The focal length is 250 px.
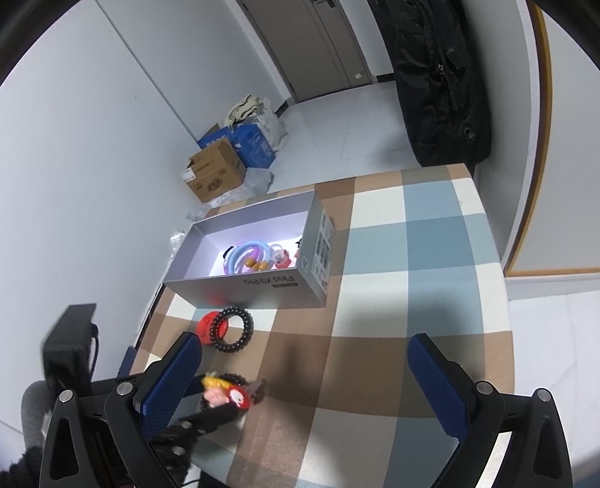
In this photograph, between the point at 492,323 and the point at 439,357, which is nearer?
the point at 439,357

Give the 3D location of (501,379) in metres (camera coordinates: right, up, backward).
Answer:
(0.145, -0.093, -0.111)

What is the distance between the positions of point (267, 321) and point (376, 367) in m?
0.120

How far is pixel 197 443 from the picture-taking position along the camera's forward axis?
17.0cm

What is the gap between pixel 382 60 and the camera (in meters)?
1.767

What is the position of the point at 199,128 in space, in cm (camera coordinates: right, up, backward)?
(-62.6, 73.2, -133.5)

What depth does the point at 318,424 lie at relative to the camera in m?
0.153

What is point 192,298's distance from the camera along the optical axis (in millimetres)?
277

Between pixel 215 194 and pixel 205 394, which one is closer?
pixel 205 394

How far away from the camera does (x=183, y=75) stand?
1.177 m

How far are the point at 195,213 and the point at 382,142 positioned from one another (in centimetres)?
106.2

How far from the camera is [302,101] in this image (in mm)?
2340

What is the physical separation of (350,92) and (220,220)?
2.272 m

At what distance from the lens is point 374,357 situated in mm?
173

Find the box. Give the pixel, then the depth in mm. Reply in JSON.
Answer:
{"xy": [255, 282], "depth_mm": 211}

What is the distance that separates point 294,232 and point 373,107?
5.527 feet

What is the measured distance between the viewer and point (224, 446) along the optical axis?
16.2 cm

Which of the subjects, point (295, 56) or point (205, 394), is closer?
point (205, 394)
